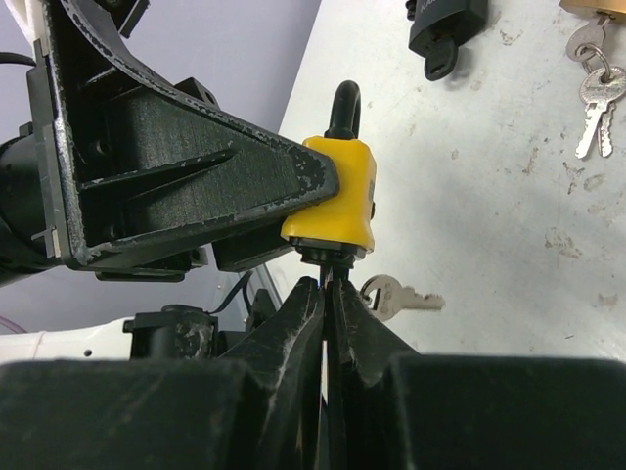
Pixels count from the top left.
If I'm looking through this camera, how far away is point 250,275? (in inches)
Looks like 23.2 in.
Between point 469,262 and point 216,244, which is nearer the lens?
Point 216,244 is nearer the lens.
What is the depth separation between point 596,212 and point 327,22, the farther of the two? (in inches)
Around 13.1 in, I think.
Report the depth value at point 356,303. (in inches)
Maybe 4.5 in.
